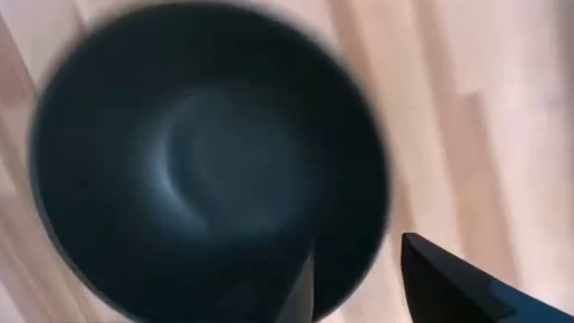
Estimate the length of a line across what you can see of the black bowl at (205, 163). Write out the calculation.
Physical size ~ 14.8 cm
Edge pixels: (30, 164), (386, 160)
Apparent size = sqrt((386 - 30)**2 + (164 - 160)**2) = 356 px
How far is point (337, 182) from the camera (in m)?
0.188
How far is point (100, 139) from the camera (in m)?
0.169
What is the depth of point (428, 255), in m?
0.088
